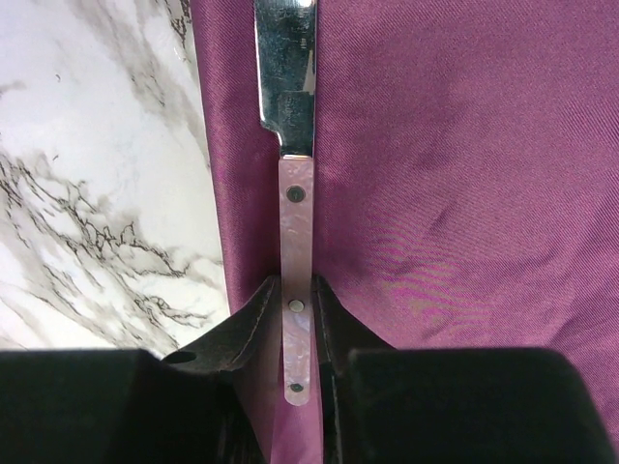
closer: the point at x=23, y=96 or the point at x=602, y=103 = the point at x=602, y=103
camera-to-point at x=579, y=278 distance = 13 cm
depth to the point at x=138, y=51 = 12 cm
